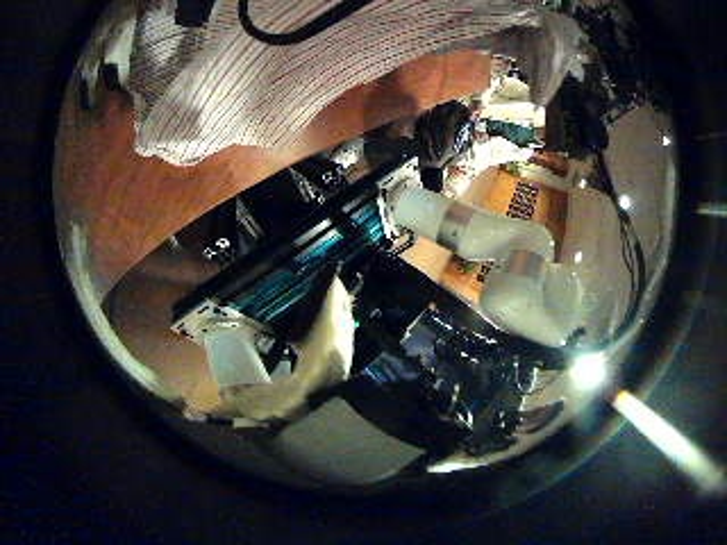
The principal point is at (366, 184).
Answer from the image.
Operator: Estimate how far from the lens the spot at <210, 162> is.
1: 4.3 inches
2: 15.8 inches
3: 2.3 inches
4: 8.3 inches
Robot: 1
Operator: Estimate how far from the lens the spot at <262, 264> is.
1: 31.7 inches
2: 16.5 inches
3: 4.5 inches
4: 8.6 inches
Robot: 4
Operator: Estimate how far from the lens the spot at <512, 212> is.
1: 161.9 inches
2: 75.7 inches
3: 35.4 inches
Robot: 1
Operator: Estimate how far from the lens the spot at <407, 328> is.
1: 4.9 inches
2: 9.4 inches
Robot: 2
